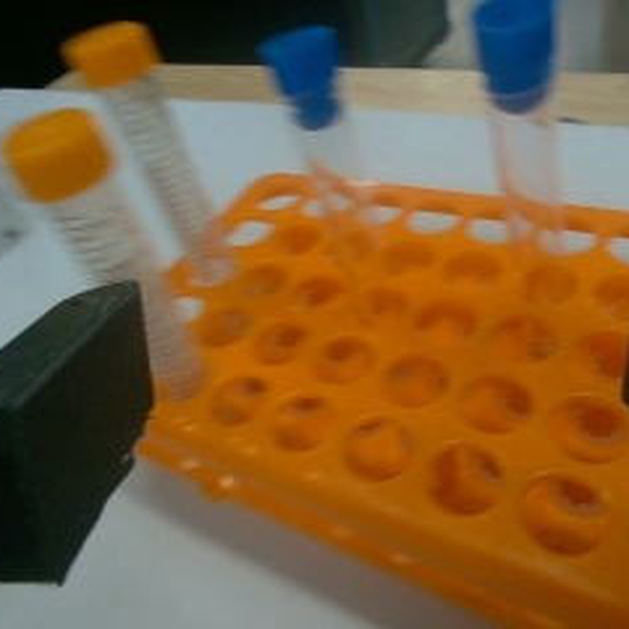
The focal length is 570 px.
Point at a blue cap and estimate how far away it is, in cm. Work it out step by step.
Position in the image: (300, 53)
Endpoints: (281, 91), (340, 58)
Size in the image = √((340 − 281)² + (91 − 58)²) = 68 px
True size ≈ 1.6 cm
Depth = focal length × true size / size in the image = 570 × 1.6 / 68 = 13.4 cm
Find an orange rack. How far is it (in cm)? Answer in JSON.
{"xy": [428, 431], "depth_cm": 14.3}
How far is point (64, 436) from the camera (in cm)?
7.1
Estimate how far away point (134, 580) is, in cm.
18.4
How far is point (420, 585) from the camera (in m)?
0.150
